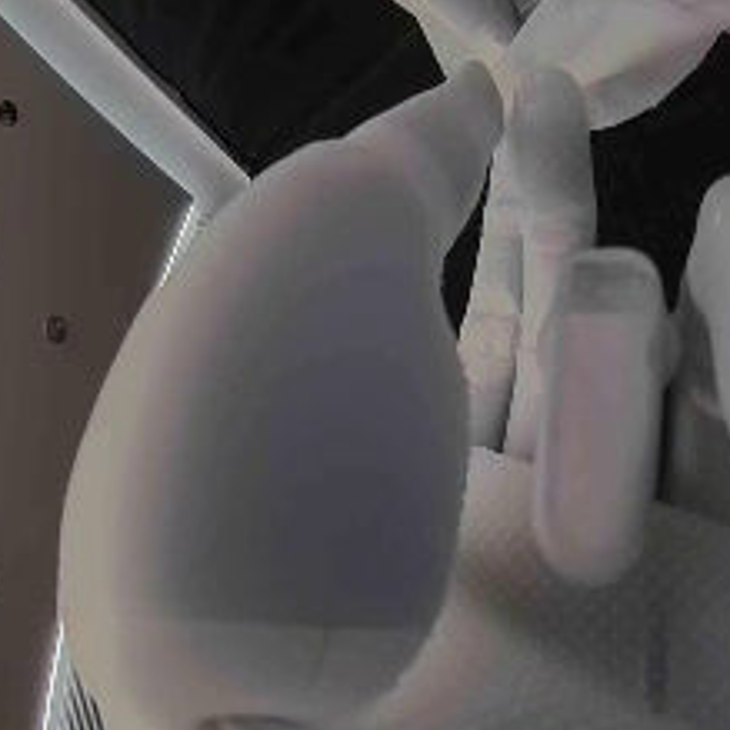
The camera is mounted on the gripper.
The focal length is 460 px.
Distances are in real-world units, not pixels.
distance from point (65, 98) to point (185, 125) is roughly 431 mm
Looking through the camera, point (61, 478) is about 1099 mm away.
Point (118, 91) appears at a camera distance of 1270 mm.
